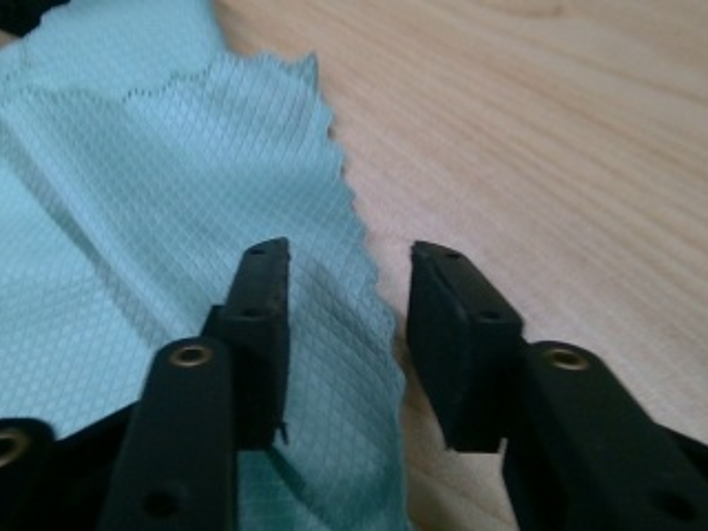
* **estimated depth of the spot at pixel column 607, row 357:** 115 millimeters
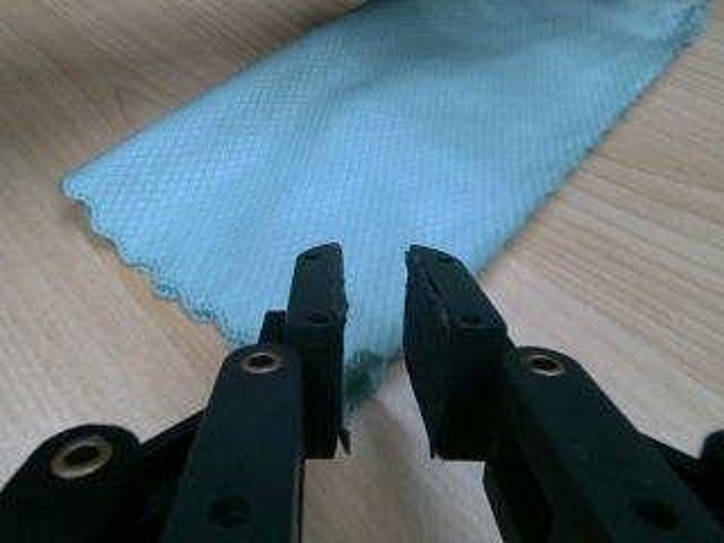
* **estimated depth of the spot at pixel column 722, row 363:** 134 millimeters
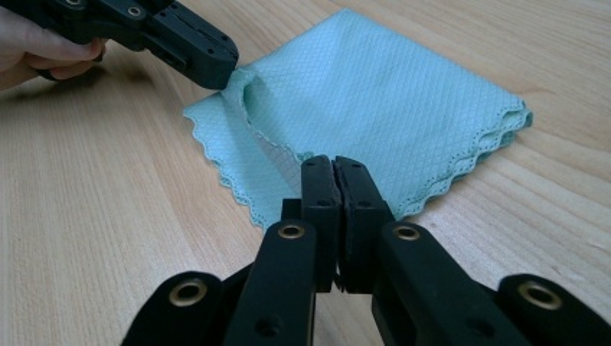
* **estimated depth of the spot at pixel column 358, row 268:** 77 millimeters
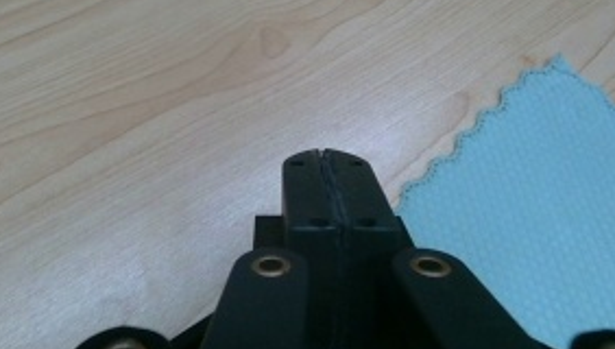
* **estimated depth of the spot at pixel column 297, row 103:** 168 millimeters
